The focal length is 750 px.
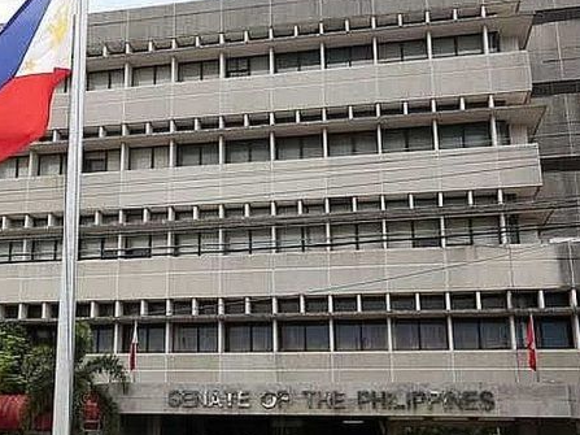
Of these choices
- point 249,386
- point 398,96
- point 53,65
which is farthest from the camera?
point 398,96

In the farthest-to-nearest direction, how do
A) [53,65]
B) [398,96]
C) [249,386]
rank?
[398,96], [249,386], [53,65]

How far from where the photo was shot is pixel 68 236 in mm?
8791

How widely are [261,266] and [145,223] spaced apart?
6529 mm

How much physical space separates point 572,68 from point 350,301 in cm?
1813

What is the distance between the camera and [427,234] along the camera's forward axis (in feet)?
122

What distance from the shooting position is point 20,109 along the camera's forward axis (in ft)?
30.8

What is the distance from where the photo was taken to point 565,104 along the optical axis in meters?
41.5

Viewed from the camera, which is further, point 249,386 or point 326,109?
point 326,109

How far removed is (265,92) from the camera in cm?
4012

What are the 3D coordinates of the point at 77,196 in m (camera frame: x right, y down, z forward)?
(-2.61, -0.25, 9.11)

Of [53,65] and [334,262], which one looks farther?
[334,262]

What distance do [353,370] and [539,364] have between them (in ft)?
26.8

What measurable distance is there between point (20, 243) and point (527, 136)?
2706 cm

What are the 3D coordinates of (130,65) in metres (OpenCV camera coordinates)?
(-9.06, -8.58, 42.63)

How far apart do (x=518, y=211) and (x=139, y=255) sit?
18804 mm

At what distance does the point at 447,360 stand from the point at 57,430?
28448 mm

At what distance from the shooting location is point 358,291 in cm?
3576

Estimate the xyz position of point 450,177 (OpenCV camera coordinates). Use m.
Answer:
(7.73, -1.92, 37.18)

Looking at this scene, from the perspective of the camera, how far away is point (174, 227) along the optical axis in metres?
38.5

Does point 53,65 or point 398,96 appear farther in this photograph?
point 398,96

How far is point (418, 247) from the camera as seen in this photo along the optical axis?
36.5 metres

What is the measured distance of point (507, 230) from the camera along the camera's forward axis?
120 ft
